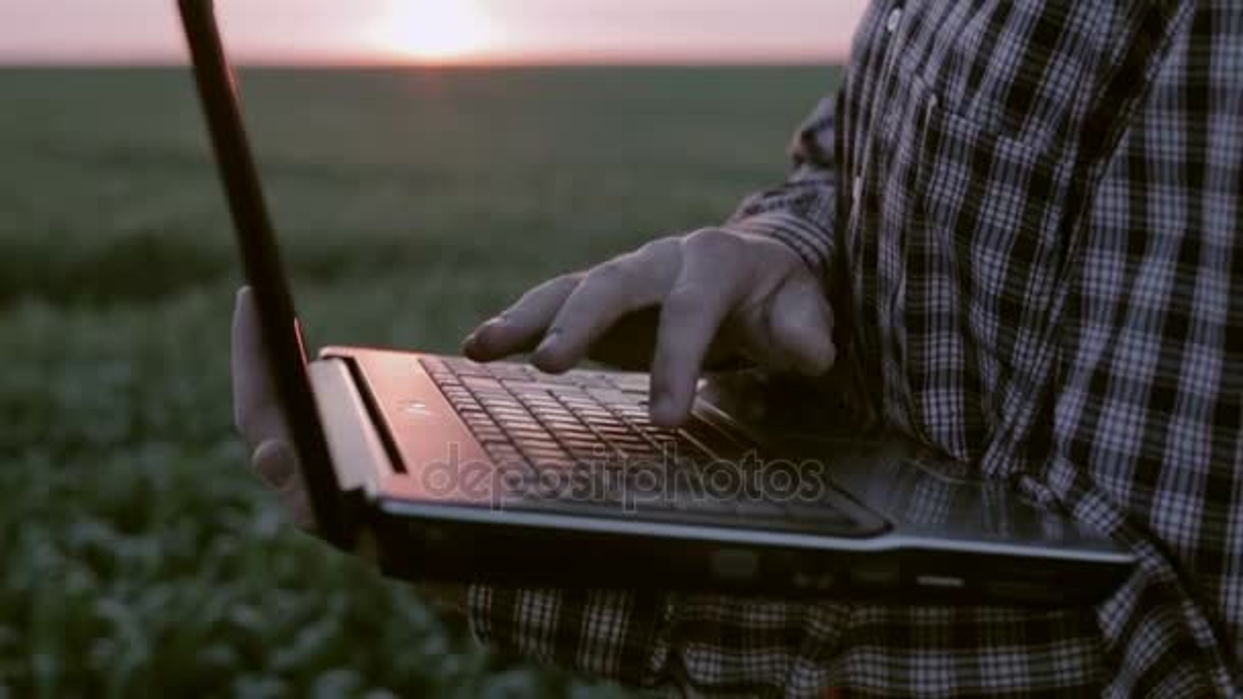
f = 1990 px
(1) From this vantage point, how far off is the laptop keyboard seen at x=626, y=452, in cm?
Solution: 75.9 cm
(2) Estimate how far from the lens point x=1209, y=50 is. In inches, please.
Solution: 26.9 in
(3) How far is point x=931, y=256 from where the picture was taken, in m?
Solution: 0.795 m
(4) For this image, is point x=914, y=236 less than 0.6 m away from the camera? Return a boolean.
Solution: false
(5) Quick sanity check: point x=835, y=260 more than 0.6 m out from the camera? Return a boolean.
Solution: true
